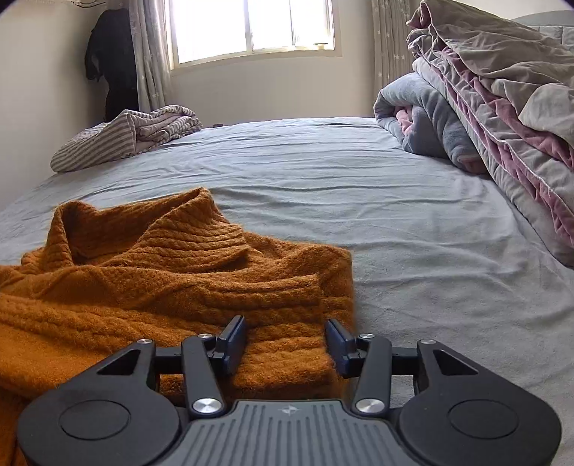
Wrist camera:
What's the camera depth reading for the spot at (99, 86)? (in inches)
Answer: Roughly 69.4 in.
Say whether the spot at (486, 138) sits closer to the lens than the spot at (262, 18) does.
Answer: Yes
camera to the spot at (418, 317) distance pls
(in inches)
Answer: About 7.3 in.
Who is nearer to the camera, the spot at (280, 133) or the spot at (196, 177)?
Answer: The spot at (196, 177) is closer to the camera.
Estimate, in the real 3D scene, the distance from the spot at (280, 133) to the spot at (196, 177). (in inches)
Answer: Looks like 17.6 in.
